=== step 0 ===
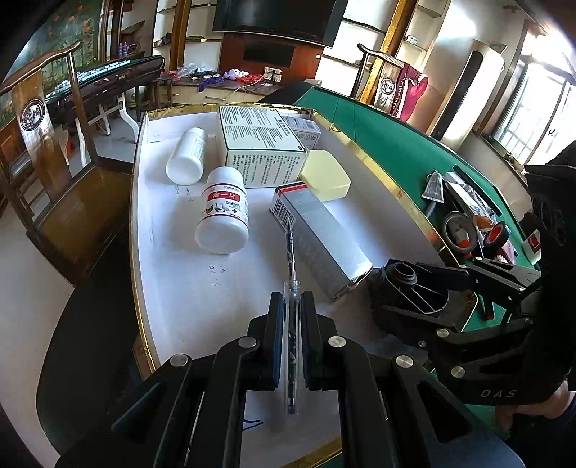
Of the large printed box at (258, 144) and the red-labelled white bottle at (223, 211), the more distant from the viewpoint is the large printed box.
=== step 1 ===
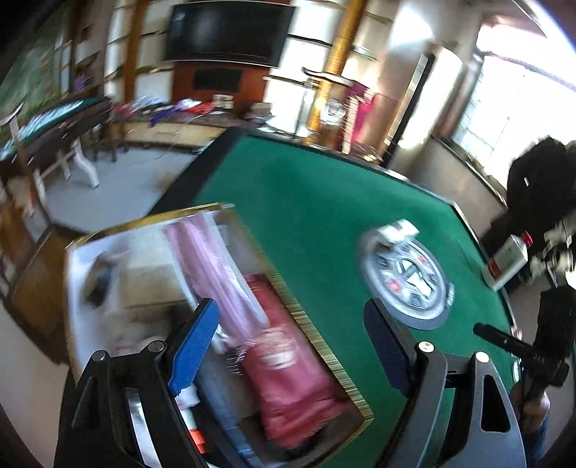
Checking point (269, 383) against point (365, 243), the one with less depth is point (269, 383).
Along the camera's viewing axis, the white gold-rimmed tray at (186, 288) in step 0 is 5.0 inches out.
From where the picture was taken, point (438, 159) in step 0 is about 18.3 inches away.
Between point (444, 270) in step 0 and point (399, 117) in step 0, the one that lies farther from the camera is point (399, 117) in step 0.
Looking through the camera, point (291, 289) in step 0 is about 4.7 inches away.
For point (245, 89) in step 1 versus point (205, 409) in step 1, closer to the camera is point (205, 409) in step 1.
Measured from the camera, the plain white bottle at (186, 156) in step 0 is 6.0 inches away.
